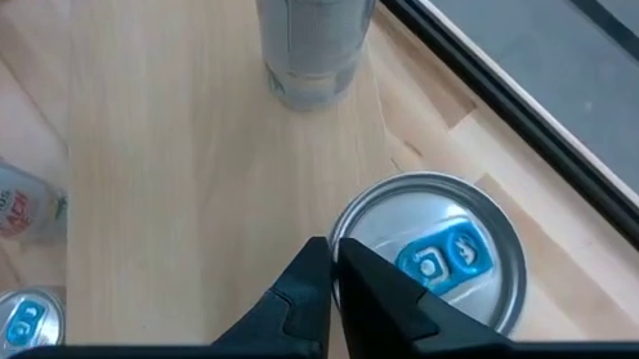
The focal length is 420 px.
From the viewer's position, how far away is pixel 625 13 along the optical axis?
4.895ft

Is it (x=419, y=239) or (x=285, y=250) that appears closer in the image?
(x=419, y=239)

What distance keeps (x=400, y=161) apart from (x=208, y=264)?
0.775 ft

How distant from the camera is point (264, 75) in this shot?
27.1 cm

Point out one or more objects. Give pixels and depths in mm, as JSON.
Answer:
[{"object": "blue-tabbed can", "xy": [439, 263], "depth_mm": 113}, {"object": "plank", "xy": [188, 153], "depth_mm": 254}]

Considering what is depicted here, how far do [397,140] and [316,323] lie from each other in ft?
1.21

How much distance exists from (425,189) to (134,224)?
0.18 m

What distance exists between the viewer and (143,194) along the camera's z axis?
9.67 inches

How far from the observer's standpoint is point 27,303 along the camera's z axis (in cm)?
23.7

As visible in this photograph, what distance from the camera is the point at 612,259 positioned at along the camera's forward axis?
1.299 feet

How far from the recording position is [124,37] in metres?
0.27

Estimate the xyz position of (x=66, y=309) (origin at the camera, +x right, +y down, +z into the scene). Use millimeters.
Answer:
(-142, 73, 226)

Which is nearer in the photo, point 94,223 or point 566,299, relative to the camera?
point 94,223

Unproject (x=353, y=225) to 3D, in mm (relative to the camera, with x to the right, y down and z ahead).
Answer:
(10, 13, 120)

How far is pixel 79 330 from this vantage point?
0.22m

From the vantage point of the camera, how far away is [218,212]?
0.24 metres

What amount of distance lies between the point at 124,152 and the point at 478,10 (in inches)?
59.23

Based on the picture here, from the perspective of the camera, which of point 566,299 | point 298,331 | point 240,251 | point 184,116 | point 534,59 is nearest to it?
point 298,331
